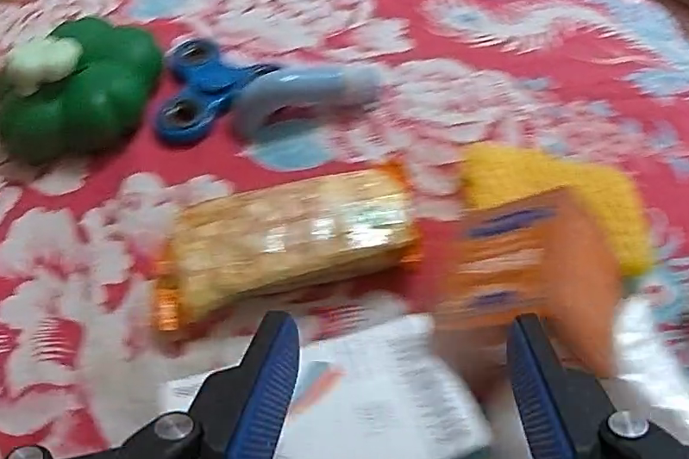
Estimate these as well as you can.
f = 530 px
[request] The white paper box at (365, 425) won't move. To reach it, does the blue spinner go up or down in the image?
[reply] Down.
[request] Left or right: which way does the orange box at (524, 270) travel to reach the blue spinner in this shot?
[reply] Left.
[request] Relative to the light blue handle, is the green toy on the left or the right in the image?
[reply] Left.
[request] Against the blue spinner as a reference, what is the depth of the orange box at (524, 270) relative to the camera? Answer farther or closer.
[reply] Closer.
